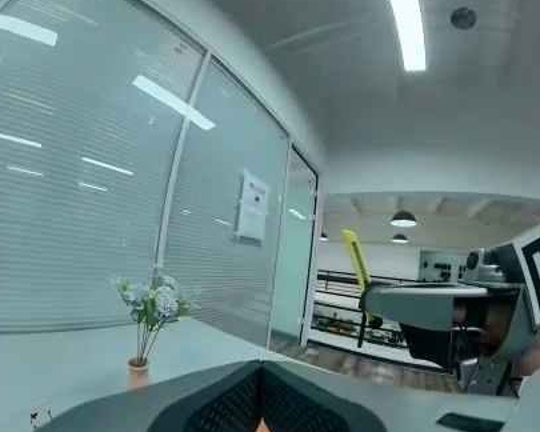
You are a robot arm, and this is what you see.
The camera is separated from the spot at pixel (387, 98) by 257 centimetres.
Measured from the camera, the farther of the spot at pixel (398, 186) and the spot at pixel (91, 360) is the spot at pixel (398, 186).
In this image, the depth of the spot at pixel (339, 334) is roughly 273 centimetres.
